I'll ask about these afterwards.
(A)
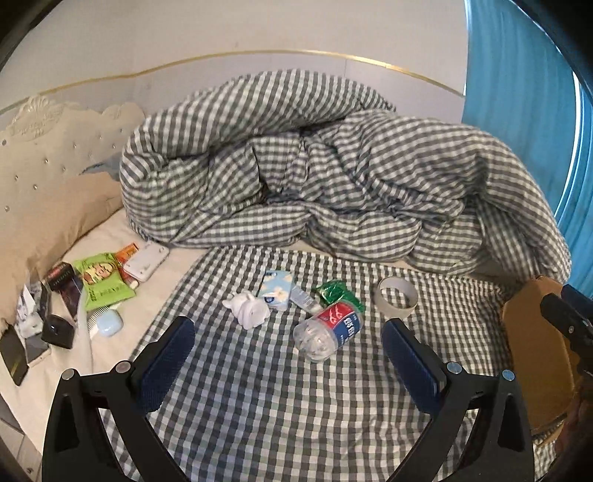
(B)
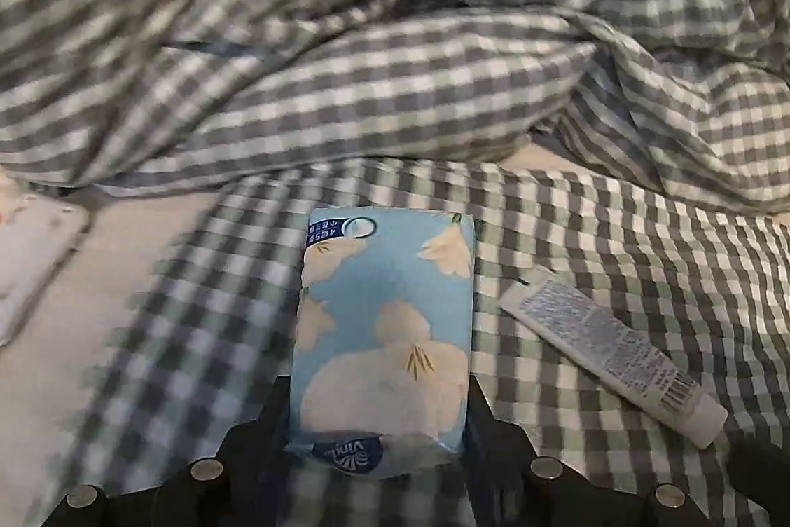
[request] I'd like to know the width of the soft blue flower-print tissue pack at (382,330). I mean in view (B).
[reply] Looks like 44 mm.
